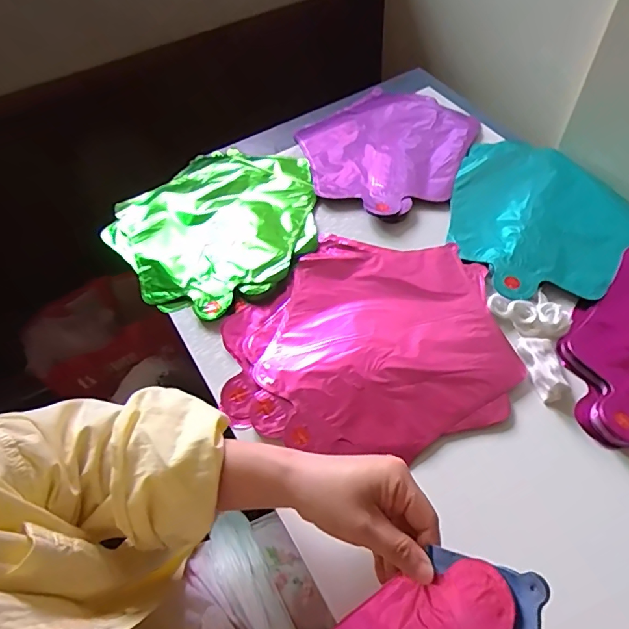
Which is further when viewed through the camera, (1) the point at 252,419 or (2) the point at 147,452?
(1) the point at 252,419

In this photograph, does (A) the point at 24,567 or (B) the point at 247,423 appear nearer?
(A) the point at 24,567

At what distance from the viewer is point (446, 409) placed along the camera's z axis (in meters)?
0.425

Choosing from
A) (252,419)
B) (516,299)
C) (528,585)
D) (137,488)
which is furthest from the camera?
(516,299)

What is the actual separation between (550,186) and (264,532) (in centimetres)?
52.1

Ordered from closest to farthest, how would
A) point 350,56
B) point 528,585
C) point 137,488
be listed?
point 528,585 → point 137,488 → point 350,56

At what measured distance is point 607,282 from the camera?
49.3cm

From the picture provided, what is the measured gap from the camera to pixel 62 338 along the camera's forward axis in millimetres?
1086

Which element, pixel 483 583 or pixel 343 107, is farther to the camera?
pixel 343 107

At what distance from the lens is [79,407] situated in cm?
40.0

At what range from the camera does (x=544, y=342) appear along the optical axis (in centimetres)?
45.6

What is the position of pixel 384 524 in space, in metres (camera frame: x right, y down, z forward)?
(0.044, 0.132, 0.304)

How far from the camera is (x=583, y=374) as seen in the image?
0.441m

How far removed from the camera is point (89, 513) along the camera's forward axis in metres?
0.355

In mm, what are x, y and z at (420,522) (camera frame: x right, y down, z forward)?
(68, 132, 306)

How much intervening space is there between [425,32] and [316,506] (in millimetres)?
1204

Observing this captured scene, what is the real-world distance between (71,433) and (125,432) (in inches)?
2.13

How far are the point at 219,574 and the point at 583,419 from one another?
1.253 ft

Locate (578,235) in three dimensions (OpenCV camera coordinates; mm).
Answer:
(292, -87, 532)

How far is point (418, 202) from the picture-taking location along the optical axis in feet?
1.897

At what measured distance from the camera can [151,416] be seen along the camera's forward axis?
36.6 centimetres

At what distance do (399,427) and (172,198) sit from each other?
1.342ft

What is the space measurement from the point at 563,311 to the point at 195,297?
14.64 inches
